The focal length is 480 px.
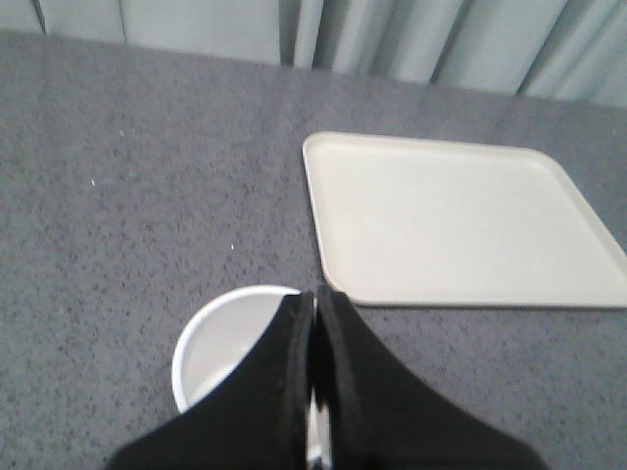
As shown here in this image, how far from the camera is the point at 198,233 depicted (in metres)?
0.39

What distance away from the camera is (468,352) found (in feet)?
1.20

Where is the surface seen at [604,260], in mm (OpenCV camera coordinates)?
(280, 46, 467)

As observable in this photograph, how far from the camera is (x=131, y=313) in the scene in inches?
13.03

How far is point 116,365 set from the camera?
30.4 cm

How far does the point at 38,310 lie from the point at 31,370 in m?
0.04

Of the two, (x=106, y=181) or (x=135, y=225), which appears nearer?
(x=135, y=225)

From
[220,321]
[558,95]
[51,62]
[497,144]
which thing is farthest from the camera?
[558,95]

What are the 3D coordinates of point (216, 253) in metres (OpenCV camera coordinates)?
(-0.078, 0.032, 0.381)

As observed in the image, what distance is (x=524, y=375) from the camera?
14.24 inches

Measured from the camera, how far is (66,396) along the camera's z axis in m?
0.29

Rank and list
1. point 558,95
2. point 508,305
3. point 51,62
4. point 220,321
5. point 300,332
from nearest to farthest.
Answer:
point 300,332
point 220,321
point 508,305
point 51,62
point 558,95

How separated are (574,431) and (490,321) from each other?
0.302ft

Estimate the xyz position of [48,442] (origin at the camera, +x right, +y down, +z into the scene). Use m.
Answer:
(-0.147, 0.127, 0.268)

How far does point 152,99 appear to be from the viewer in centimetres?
50.2

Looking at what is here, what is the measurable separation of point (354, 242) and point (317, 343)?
309mm

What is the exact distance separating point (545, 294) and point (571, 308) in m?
0.02

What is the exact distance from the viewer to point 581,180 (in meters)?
0.56

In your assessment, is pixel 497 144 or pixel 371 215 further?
pixel 497 144

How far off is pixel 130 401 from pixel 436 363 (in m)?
0.21

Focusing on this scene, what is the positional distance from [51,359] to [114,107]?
0.27 metres

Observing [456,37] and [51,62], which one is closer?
[51,62]

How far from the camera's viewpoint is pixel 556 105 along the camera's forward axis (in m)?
0.69
